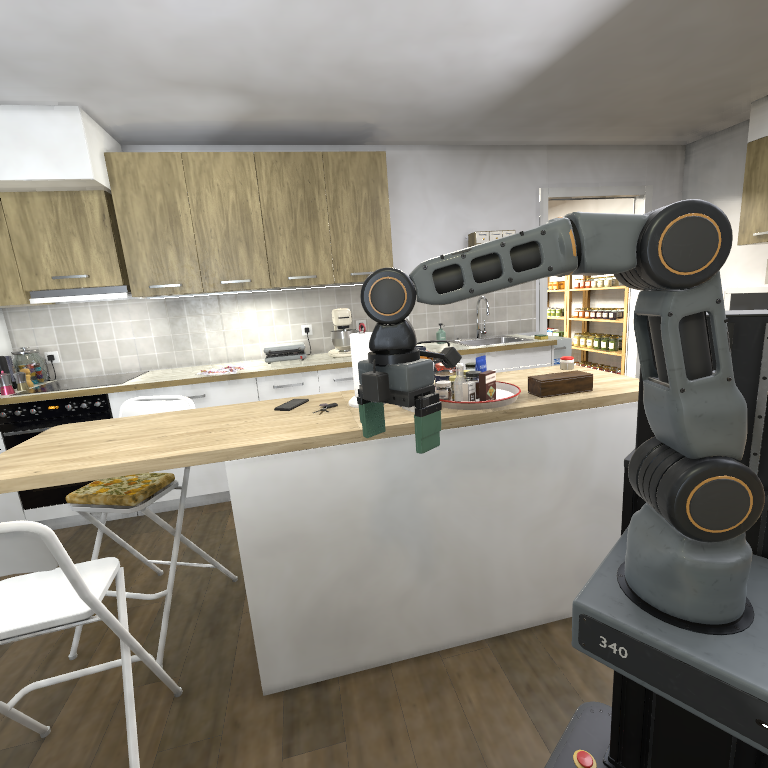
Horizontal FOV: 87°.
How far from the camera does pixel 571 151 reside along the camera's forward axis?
11.299 feet

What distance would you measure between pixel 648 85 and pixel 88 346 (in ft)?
13.396

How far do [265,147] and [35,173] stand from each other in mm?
1392

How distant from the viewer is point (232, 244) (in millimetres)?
2699

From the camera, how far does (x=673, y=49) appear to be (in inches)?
82.83

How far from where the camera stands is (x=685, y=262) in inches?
17.69

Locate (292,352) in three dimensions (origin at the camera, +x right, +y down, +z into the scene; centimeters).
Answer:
(-68.8, -23.7, 305.2)

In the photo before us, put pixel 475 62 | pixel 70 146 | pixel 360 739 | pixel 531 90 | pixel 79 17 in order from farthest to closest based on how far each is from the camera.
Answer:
pixel 531 90, pixel 70 146, pixel 475 62, pixel 79 17, pixel 360 739

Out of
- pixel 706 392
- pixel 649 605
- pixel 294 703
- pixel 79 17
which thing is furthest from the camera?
pixel 79 17

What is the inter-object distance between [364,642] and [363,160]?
2787mm

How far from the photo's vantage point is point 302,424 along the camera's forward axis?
4.595ft

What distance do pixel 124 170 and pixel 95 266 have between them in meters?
0.616

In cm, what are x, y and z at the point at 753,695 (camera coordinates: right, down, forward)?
(40.4, 34.1, 44.4)

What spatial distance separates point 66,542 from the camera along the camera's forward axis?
2481 mm

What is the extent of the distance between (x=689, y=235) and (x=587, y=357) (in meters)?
5.281

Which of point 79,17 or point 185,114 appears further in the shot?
point 185,114

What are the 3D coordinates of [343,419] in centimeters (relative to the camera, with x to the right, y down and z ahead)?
(-14.2, 12.4, 142.3)

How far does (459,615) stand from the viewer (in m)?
1.520

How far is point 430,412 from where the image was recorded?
0.514 m

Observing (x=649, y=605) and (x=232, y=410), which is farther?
(x=232, y=410)

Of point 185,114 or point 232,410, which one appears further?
point 185,114

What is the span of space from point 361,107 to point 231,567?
2752 mm

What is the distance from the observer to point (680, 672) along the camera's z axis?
19.40 inches
